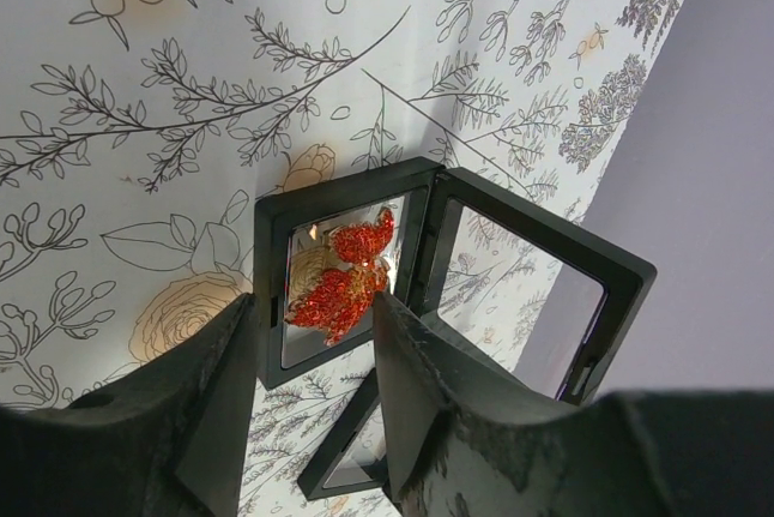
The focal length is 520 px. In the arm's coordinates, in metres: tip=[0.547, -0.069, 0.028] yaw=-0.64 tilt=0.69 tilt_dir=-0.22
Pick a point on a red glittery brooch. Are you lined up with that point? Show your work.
Red glittery brooch: pixel (343, 276)
Spot straight below the gripper: (308, 293)
Offset right in the picture ≈ 0.012 m
Offset up in the picture ≈ 0.000 m
Picture right, in the arm's axes = (cos(yaw), sin(yaw)) = (cos(-0.64), sin(-0.64)) = (0.802, -0.597)
Picture up, in the arm's axes = (-sin(yaw), cos(yaw)) = (0.597, 0.802)
Move = offset right × picture right + offset up × picture up = 0.012 × (0.802, -0.597) + 0.000 × (0.597, 0.802) = (0.010, -0.007) m
Target = tip + move = (0.547, -0.069) + (0.010, -0.007) = (0.557, -0.076) m
Distance to move = √(0.010² + (-0.007)²) = 0.012 m
Lined up (within 0.02 m)? 0.012 < 0.02, so yes
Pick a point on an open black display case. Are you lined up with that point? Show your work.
Open black display case: pixel (441, 218)
Spot straight below the gripper: (308, 293)
Offset right in the picture ≈ 0.056 m
Offset up in the picture ≈ 0.003 m
Picture right, in the arm's axes = (cos(yaw), sin(yaw)) = (cos(-0.64), sin(-0.64)) = (0.802, -0.597)
Picture up, in the arm's axes = (-sin(yaw), cos(yaw)) = (0.597, 0.802)
Move = offset right × picture right + offset up × picture up = 0.056 × (0.802, -0.597) + 0.003 × (0.597, 0.802) = (0.047, -0.031) m
Target = tip + move = (0.547, -0.069) + (0.047, -0.031) = (0.594, -0.100) m
Distance to move = √(0.047² + (-0.031)²) = 0.056 m
Lined up (within 0.02 m)? 0.056 ≥ 0.02, so no
